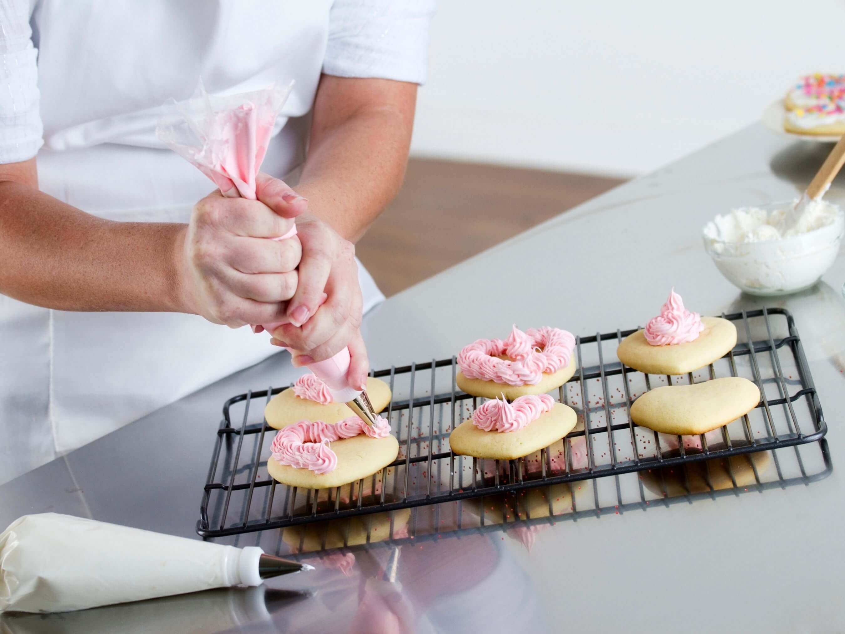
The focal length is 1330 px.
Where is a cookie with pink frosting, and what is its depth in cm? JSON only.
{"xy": [330, 452], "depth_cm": 94.0}
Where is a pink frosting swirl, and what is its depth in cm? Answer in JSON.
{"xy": [318, 440], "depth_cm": 98.8}
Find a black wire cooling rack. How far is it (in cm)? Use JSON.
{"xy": [552, 465], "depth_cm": 93.2}
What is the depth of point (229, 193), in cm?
80.5
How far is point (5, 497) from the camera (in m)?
1.009
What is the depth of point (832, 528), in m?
0.831
